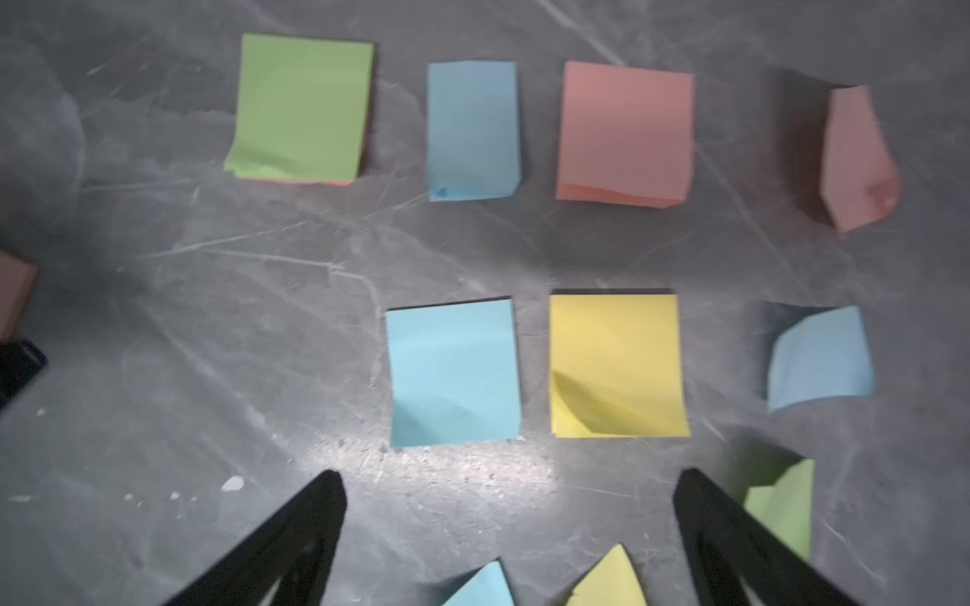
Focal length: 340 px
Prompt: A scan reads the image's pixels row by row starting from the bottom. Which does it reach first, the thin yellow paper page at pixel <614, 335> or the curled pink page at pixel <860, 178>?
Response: the thin yellow paper page

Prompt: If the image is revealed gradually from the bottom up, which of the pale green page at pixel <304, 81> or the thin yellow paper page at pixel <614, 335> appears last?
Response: the pale green page

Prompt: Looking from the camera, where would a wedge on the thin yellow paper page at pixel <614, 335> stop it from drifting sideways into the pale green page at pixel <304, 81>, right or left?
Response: left

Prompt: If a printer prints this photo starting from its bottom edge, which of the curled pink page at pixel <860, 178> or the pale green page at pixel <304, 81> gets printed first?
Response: the curled pink page

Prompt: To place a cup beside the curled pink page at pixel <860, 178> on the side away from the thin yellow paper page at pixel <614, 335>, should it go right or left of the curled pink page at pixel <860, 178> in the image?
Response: right

